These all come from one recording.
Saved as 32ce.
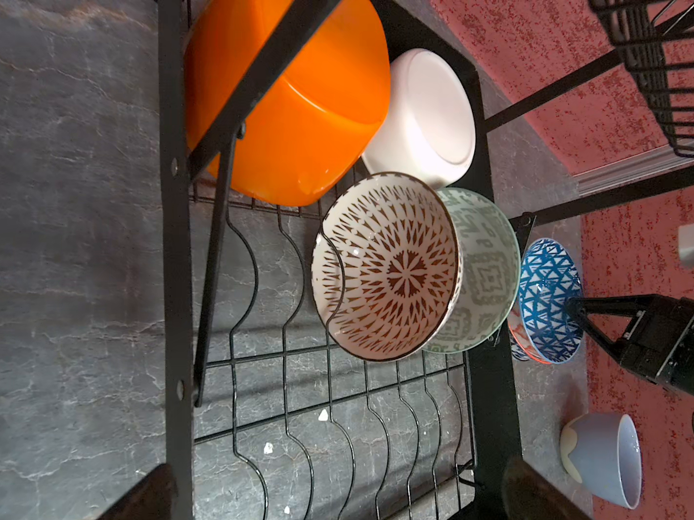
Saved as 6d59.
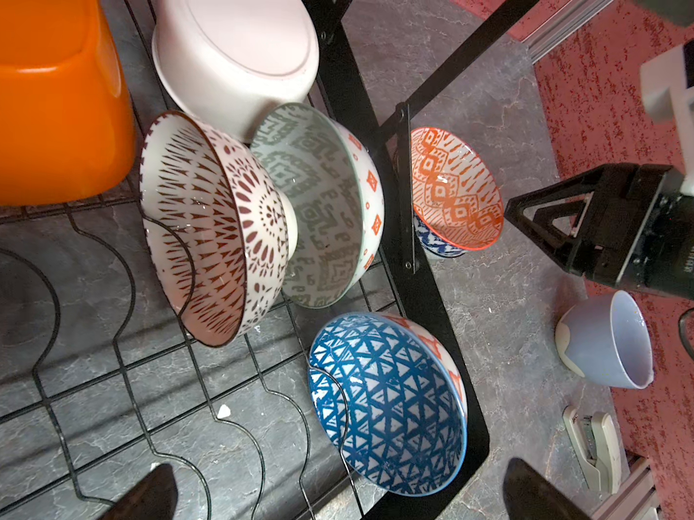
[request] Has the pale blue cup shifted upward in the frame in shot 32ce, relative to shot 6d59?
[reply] no
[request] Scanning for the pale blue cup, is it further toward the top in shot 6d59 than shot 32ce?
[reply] yes
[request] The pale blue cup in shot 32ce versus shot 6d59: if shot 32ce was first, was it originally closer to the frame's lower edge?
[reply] yes
